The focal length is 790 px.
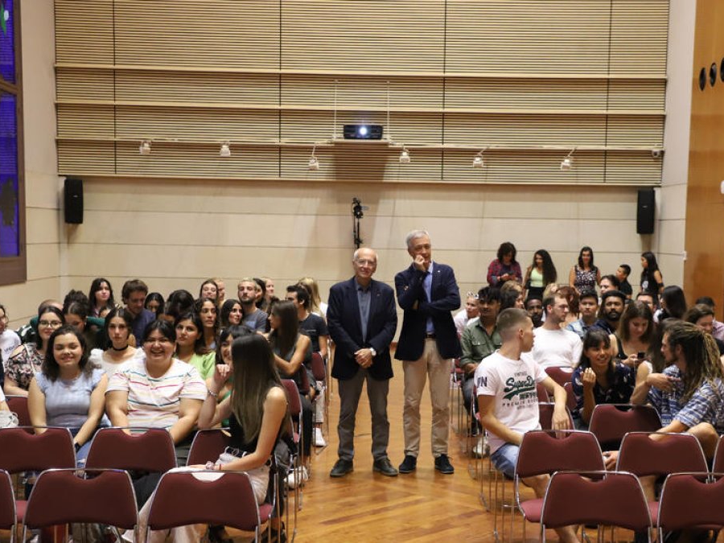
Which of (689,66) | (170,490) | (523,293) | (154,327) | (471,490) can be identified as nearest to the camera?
(170,490)

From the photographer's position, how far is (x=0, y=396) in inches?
183

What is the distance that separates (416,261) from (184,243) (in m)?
7.00

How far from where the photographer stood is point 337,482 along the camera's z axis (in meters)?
5.61

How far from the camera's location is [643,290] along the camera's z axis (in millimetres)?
10387

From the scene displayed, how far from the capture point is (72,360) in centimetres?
453

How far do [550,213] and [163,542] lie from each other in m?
9.13

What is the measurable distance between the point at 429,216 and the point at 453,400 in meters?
4.06

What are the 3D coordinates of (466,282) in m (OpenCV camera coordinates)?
(1.59, 0.17, 11.87)

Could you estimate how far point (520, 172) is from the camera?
11781mm

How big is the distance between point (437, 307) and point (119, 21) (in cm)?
838

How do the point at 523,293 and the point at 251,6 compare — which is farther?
the point at 251,6

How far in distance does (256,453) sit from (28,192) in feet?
27.7

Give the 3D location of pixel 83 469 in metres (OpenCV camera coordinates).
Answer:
(-1.19, 0.85, 3.42)

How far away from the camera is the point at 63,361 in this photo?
452cm

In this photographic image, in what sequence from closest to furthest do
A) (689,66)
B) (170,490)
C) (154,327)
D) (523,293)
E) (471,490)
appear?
(170,490), (154,327), (471,490), (523,293), (689,66)

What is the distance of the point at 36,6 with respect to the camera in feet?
36.3

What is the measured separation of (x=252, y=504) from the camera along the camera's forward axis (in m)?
3.37

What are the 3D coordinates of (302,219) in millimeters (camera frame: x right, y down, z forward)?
(-890, -790, 11915)

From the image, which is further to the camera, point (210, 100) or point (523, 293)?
point (210, 100)

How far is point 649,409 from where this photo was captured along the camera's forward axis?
438 cm

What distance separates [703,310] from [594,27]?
23.0ft

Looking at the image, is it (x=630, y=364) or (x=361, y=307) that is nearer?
(x=630, y=364)
